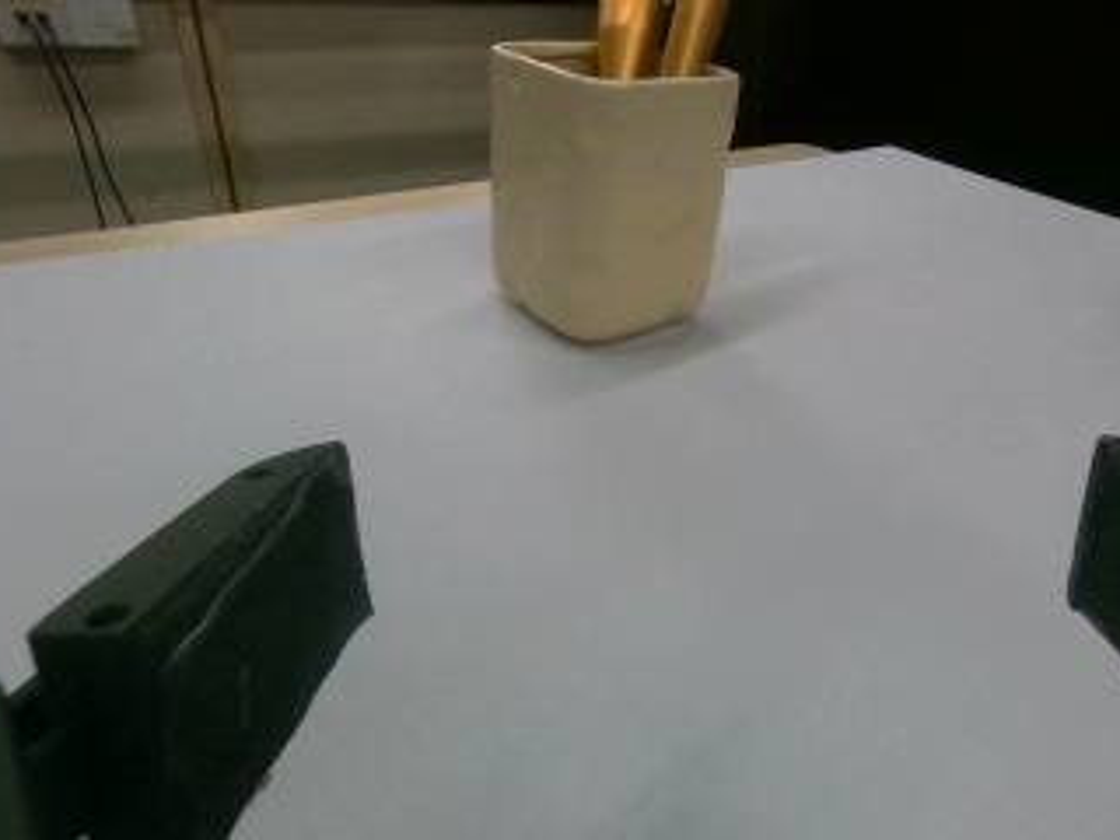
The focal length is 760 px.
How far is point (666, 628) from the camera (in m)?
0.205
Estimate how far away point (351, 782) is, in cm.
16.1
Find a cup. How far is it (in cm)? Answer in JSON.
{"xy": [610, 187], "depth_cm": 28.7}
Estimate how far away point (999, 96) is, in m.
1.041
